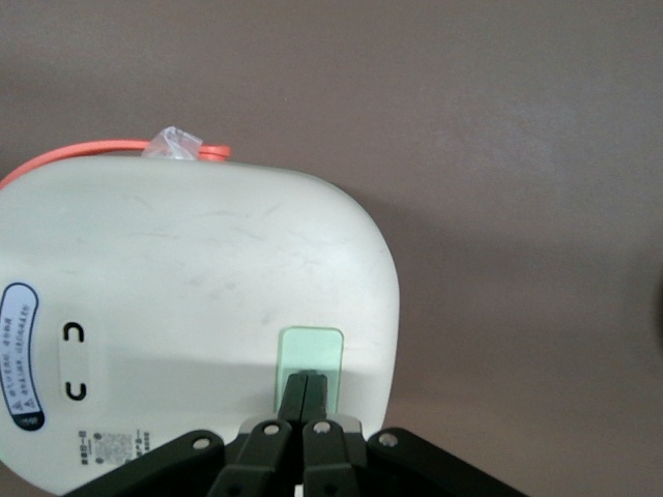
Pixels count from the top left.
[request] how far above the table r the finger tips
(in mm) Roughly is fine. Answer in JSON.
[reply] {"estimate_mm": 187}
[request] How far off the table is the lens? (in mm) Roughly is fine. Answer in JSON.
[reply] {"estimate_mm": 329}
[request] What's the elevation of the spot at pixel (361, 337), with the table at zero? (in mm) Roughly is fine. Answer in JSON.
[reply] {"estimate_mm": 176}
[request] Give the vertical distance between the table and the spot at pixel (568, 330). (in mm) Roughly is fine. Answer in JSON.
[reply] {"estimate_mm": 0}
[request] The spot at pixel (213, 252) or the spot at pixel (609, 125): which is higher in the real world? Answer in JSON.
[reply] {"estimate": "spot at pixel (213, 252)"}
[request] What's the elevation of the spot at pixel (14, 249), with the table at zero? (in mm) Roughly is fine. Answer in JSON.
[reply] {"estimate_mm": 175}
